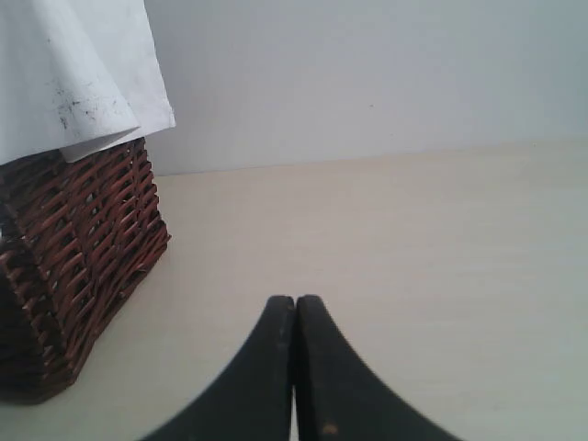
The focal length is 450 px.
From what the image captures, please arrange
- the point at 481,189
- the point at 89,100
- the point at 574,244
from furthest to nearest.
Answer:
1. the point at 481,189
2. the point at 574,244
3. the point at 89,100

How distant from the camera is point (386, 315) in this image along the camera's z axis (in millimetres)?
384

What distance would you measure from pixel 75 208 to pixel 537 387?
1.175ft

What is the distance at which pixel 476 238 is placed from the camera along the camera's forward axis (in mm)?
468

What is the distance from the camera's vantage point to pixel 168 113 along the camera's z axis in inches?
16.95

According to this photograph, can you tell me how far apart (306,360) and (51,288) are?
0.949 feet

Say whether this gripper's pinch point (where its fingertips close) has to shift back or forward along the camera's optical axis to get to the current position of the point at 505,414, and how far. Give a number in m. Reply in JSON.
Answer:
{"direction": "forward", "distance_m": 0.179}

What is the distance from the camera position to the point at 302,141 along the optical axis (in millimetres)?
660

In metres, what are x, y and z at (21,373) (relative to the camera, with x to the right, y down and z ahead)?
(-0.197, 0.124, 0.332)

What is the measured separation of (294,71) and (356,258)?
0.285 meters

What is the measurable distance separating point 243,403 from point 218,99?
0.591 metres

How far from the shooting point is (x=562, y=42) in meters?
0.592

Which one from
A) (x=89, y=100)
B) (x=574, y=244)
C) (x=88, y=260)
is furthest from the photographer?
(x=574, y=244)

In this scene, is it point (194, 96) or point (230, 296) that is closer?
point (230, 296)

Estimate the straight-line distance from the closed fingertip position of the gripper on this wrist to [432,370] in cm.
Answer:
25.3

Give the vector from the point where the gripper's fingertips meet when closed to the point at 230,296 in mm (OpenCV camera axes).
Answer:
(-58, 55, 302)

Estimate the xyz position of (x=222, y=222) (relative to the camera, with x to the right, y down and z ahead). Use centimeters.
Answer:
(-8.3, 2.4, 54.0)

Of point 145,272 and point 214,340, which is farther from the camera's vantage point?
point 145,272

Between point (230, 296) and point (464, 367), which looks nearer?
point (464, 367)

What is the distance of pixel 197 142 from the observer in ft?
2.162

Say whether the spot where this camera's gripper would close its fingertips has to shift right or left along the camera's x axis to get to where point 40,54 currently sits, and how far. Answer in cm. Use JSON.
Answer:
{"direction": "left", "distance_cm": 15.1}

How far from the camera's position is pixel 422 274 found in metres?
0.427

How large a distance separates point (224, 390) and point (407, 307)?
0.340 metres

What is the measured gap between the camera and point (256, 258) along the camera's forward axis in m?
0.471

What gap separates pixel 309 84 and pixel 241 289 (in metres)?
0.316

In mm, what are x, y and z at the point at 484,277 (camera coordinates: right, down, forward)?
(176, 68, 417)

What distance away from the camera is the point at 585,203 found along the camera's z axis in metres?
0.508
